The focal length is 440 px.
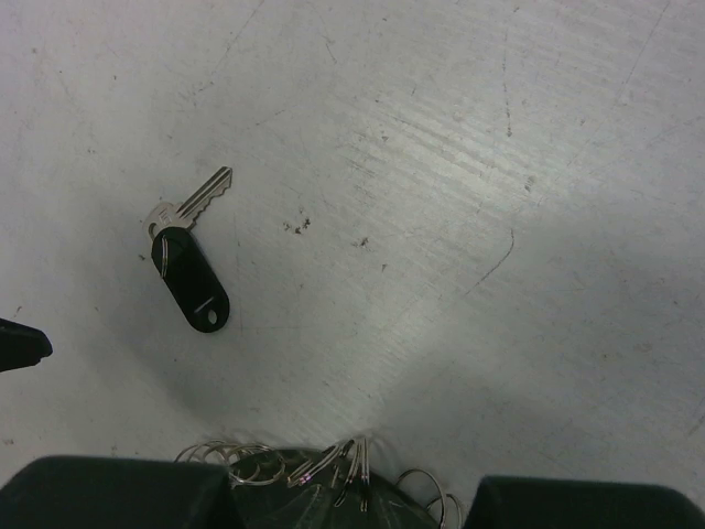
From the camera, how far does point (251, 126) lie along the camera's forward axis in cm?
15.8

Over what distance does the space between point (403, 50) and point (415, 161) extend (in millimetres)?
34

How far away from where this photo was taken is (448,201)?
13.3cm

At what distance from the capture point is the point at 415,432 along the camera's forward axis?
0.146 meters

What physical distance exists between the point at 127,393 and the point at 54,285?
0.067m

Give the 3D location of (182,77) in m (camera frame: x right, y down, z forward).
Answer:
(-0.066, -0.072, 0.168)

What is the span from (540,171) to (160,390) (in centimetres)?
17.6

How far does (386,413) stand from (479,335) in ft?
0.143

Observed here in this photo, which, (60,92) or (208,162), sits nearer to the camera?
(208,162)

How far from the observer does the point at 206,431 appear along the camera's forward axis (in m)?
0.184

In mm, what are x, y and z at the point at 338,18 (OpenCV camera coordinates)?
(-4, -80, 140)

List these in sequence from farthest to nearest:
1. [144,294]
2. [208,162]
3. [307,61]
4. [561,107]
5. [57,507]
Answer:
[144,294] > [208,162] > [307,61] > [561,107] > [57,507]

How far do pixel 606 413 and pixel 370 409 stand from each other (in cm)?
7.3

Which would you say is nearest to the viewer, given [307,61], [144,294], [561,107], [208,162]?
[561,107]

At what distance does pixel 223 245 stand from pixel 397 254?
0.071 m

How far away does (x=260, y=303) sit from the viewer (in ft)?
0.543

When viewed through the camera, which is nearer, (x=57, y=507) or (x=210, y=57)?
(x=57, y=507)

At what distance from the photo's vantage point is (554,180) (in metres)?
0.121

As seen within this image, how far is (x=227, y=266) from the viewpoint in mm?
170

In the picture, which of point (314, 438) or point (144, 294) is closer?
point (314, 438)

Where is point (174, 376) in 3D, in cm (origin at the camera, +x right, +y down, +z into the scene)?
(-7.7, 4.9, 18.8)

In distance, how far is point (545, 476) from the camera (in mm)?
132

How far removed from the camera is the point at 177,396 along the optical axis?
18.8 centimetres
